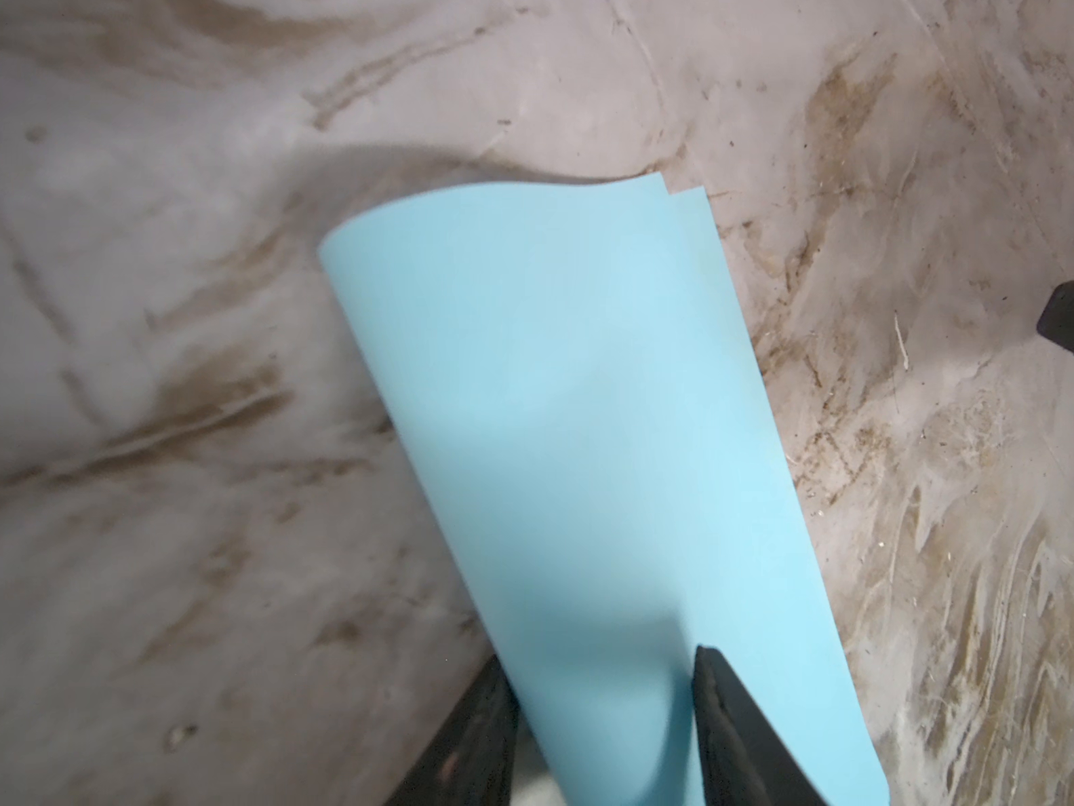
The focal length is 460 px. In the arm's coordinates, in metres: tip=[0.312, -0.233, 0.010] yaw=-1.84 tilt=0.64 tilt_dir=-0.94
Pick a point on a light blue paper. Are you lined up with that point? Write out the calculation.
Light blue paper: pixel (545, 312)
Going straight down, the gripper lands at: (575, 660)
Error right in the picture ≈ -0.010 m
Error up in the picture ≈ 0.072 m
Picture right, in the arm's axes = (cos(yaw), sin(yaw)) = (cos(-1.84), sin(-1.84)) = (-0.266, -0.964)
Picture up, in the arm's axes = (-sin(yaw), cos(yaw)) = (0.964, -0.266)
Move = error right · picture right + error up · picture up = -0.010 · (-0.266, -0.964) + 0.072 · (0.964, -0.266) = (0.072, -0.010) m
Goal = tip + move = (0.312, -0.233) + (0.072, -0.010) = (0.384, -0.243) m
Distance to move = √(0.072² + (-0.010)²) = 0.073 m
Lined up (within 0.02 m)? 0.073 ≥ 0.02, so no
